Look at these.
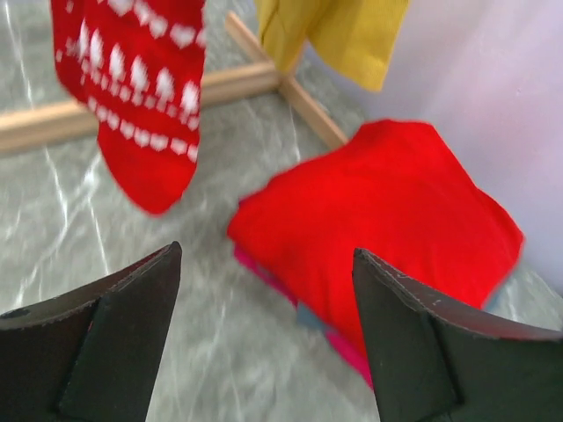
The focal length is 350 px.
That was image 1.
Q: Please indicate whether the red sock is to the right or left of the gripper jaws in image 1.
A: Left.
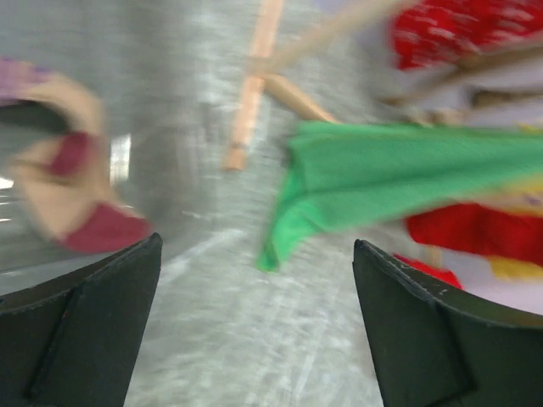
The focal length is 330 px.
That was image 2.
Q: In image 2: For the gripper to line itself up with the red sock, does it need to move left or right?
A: Right.
